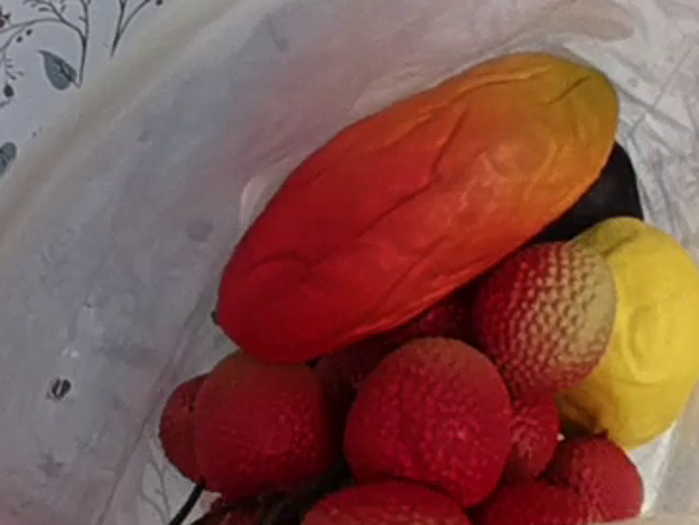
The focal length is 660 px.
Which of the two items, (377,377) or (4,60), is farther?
(4,60)

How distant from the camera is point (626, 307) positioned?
16.1 centimetres

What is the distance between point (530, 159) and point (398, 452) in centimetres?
6.8

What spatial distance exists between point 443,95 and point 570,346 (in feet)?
0.209

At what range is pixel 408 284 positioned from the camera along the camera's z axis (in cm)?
13.9

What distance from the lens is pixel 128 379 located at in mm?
282

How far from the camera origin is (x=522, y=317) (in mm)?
145

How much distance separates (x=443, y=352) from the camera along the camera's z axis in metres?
0.139

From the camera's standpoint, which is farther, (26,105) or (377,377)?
(26,105)

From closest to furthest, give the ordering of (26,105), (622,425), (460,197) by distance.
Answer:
(460,197), (622,425), (26,105)

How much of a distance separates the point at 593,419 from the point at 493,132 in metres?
0.084

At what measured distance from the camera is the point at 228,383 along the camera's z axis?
0.488ft

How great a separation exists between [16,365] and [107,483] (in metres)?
0.071

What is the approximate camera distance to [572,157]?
0.141m

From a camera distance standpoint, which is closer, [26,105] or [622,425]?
[622,425]

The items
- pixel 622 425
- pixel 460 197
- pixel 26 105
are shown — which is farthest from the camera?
pixel 26 105

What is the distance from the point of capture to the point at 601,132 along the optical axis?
14.5cm

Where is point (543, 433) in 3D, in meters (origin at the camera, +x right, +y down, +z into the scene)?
(0.047, 0.041, 0.150)

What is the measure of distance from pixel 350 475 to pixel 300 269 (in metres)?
0.050

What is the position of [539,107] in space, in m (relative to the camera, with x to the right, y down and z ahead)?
(0.042, -0.034, 0.139)

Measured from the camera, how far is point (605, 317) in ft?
0.481

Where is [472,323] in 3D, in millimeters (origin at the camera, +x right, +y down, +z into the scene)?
(29, 14, 154)

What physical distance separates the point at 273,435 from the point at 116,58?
0.250 meters
